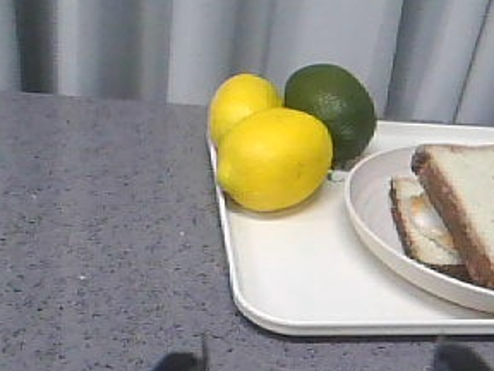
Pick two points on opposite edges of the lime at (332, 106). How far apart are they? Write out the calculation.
Actual span ≈ 7.3 cm
Edges: (302, 68), (365, 147)
Span in the image = √((365 − 302)² + (147 − 68)²) = 101 px
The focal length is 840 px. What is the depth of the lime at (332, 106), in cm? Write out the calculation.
Depth = focal length × actual span / span in the image = 840 × 7.3 / 101 = 60.7 cm
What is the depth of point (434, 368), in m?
0.112
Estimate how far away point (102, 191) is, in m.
0.545
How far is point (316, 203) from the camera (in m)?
0.565
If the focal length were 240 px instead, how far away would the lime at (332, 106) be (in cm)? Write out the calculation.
Depth = focal length × actual span / span in the image = 240 × 7.3 / 101 = 17.3 cm
